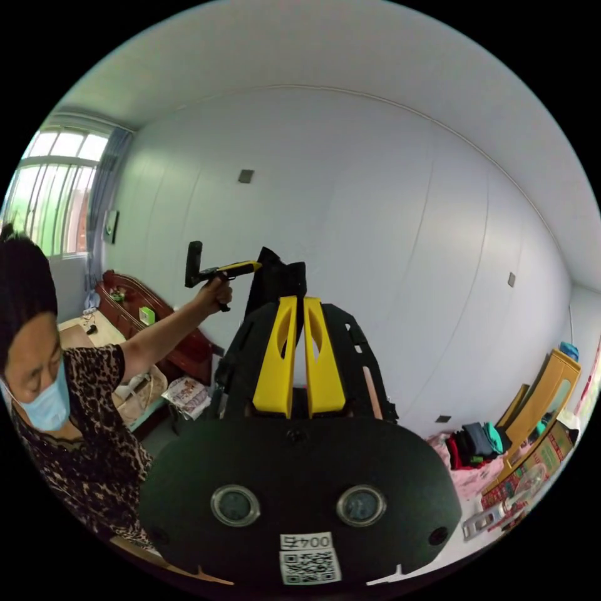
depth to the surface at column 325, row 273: 1167 millimeters
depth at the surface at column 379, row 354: 1215 millimeters
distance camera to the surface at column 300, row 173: 1036 millimeters
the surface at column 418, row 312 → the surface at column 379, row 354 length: 424 millimeters
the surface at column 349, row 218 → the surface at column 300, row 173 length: 487 millimeters
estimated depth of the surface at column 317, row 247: 1140 millimeters
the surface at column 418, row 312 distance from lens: 1103 millimeters
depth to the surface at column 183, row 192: 1206 millimeters
